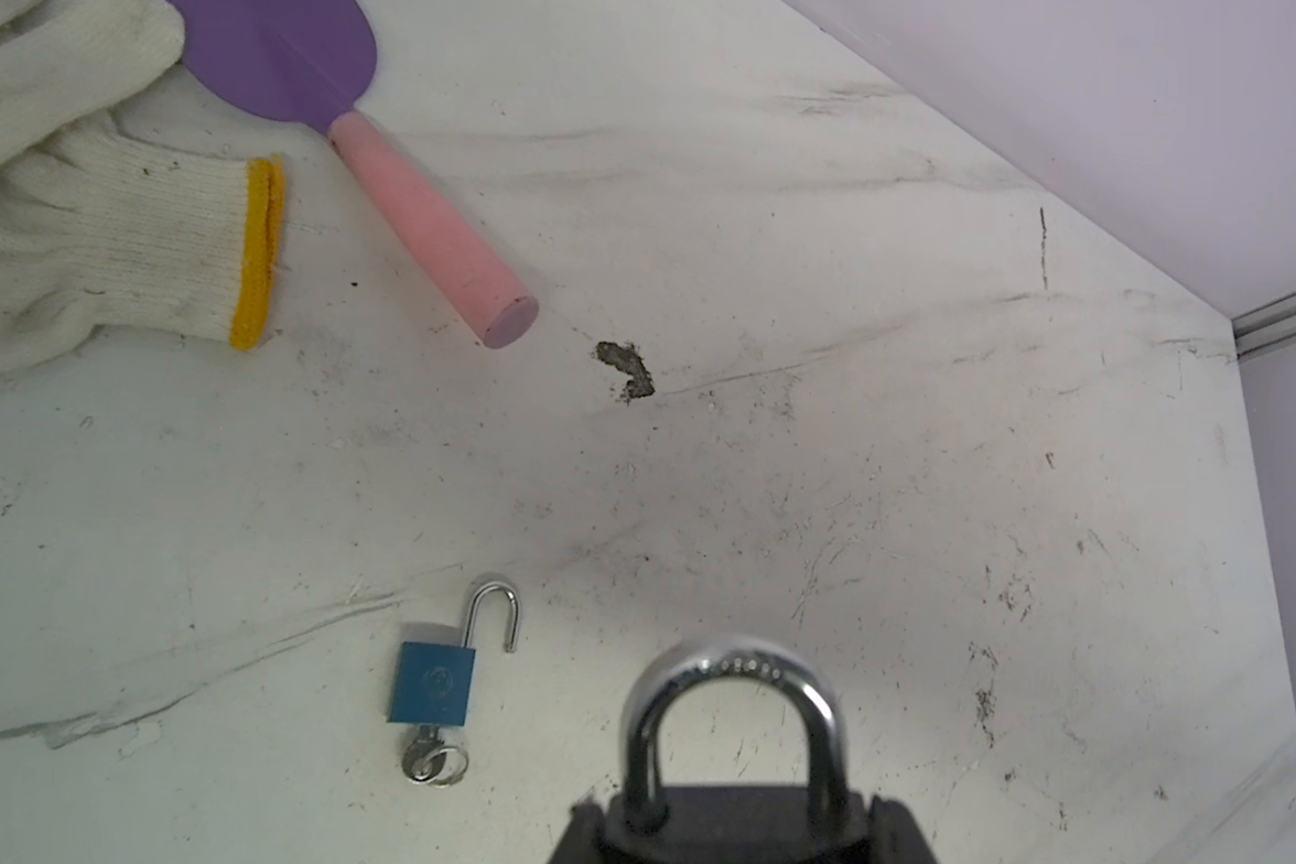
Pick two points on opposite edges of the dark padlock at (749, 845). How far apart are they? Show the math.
Actual span ≈ 3.0 cm
Edges: (603, 843), (866, 847)
Span in the image = √((866 - 603)² + (847 - 843)²) = 263 px
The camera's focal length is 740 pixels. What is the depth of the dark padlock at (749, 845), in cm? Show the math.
Depth = focal length × actual span / span in the image = 740 × 3.0 / 263 = 8.4 cm
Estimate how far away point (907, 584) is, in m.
0.394
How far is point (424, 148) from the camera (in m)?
0.316
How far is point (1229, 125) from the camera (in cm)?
54.7
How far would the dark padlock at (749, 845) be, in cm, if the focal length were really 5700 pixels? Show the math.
Depth = focal length × actual span / span in the image = 5700 × 3.0 / 263 = 65.0 cm
